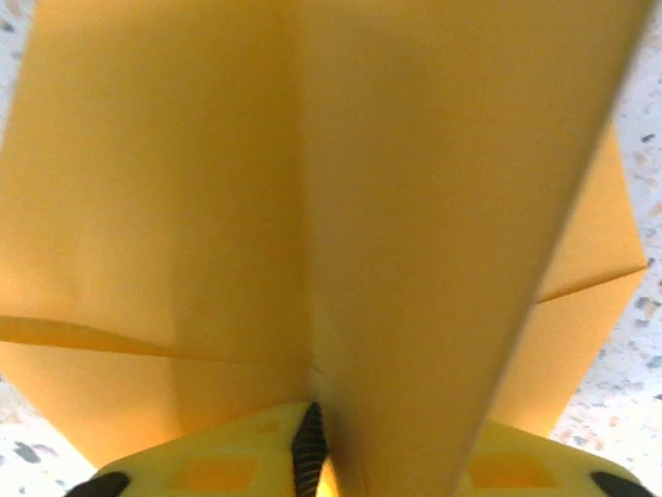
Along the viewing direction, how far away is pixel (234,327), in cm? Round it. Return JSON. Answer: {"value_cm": 9}
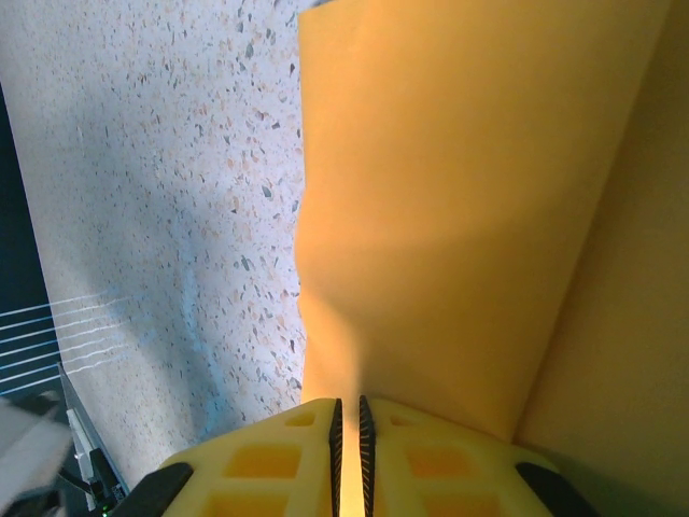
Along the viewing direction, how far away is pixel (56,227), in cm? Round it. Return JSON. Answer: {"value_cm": 38}
